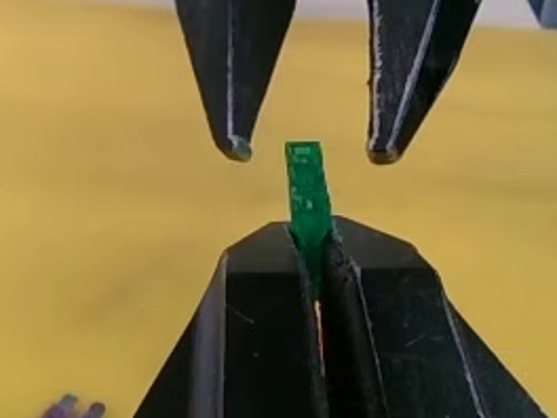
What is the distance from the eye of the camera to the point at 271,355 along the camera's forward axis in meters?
0.067

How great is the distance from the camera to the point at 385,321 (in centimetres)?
7.2

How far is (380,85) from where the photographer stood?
93mm

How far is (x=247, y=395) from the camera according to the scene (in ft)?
0.208

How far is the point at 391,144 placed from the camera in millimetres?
92

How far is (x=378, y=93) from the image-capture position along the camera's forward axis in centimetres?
9.3

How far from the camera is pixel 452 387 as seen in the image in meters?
0.067

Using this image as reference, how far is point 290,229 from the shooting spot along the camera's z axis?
3.55 inches

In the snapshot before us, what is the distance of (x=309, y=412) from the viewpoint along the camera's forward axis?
62mm
